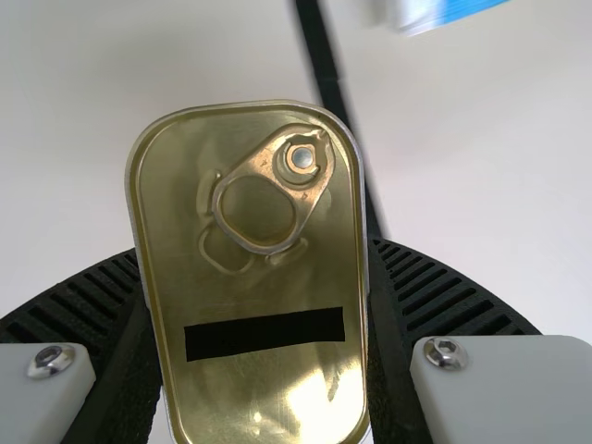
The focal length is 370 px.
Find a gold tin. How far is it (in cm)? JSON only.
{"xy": [245, 191], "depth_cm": 8.3}
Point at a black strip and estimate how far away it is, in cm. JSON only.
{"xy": [237, 337], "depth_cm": 8.7}
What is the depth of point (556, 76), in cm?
22.3
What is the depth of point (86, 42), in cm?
23.4
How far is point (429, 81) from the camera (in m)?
0.227
